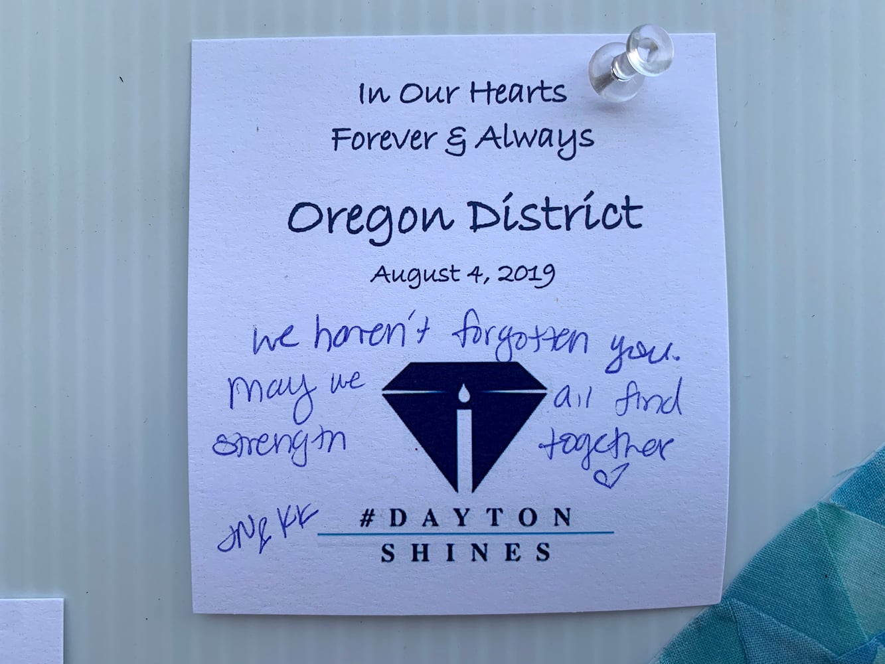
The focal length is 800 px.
Would the handwritten note near 453,327 make it through a 200 millimetres-wide passage? Answer in JSON.
=> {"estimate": true}
Give me the depth of the handwritten note near 453,327. Measure in mm. Answer in JSON.
=> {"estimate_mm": 137}
Estimate depth: the clear push pin. Measure in mm. Answer in JSON.
=> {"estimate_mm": 131}
